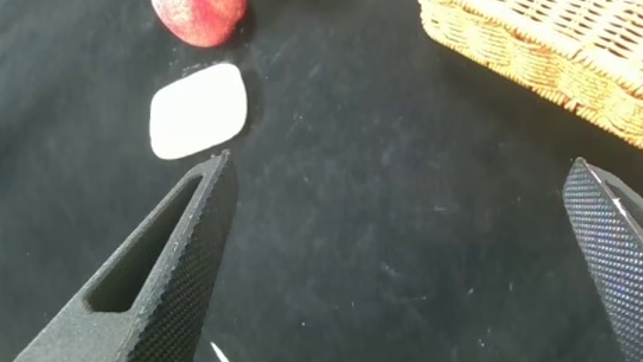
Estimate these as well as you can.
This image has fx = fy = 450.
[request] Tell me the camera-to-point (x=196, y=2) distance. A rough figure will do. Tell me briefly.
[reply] Seen from the camera, point (x=196, y=2) lies at a depth of 14 inches.
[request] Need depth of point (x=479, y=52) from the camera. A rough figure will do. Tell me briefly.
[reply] In camera coordinates, point (x=479, y=52) has a depth of 11 inches.
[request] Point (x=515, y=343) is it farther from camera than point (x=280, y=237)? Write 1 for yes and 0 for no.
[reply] 0
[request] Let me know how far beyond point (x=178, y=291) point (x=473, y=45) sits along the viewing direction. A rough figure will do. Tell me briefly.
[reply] Relative to point (x=178, y=291), point (x=473, y=45) is further back by 7 inches.
